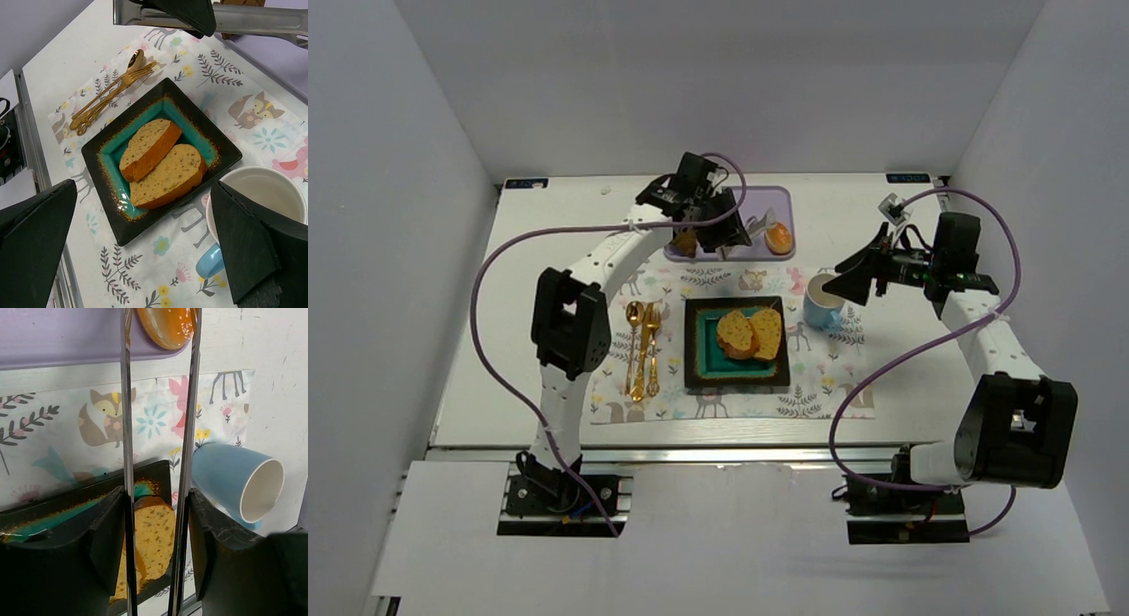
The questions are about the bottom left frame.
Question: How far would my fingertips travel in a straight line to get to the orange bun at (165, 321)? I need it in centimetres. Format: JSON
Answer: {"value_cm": 16.2}

